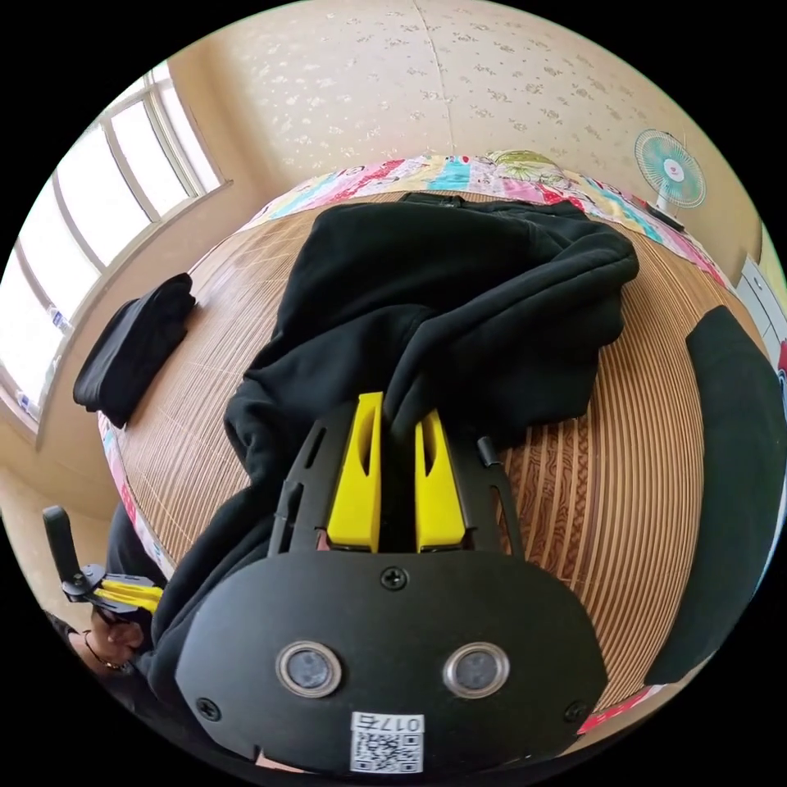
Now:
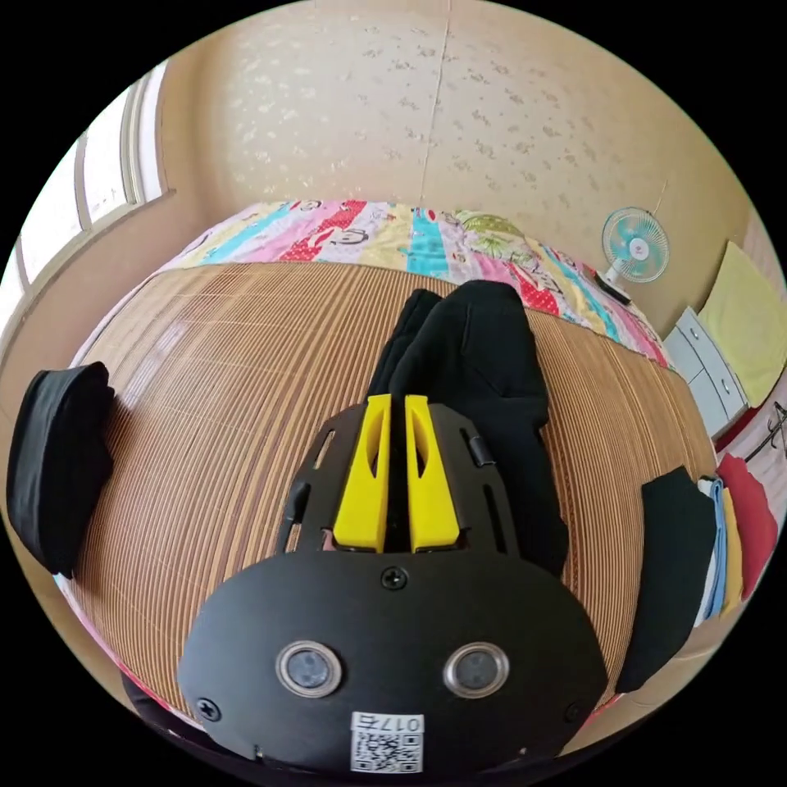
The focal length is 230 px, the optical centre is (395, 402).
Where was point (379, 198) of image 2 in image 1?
[416, 154]
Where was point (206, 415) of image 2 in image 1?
[258, 284]
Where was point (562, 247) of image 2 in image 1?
[606, 179]
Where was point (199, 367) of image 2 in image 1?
[258, 266]
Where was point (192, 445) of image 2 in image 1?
[244, 301]
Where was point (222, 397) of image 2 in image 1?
[271, 273]
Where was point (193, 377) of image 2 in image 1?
[253, 272]
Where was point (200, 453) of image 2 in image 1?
[248, 302]
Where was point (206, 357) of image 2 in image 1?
[264, 261]
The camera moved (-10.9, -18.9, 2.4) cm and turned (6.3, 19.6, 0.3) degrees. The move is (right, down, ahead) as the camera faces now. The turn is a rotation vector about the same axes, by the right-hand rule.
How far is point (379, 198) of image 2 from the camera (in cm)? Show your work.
Same point in image 1: (416, 154)
Lens distortion: too large to triangulate
Depth ~ 88.1 cm
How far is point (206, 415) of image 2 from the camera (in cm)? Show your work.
Same point in image 1: (258, 284)
Lens distortion: too large to triangulate
Depth ~ 23.2 cm
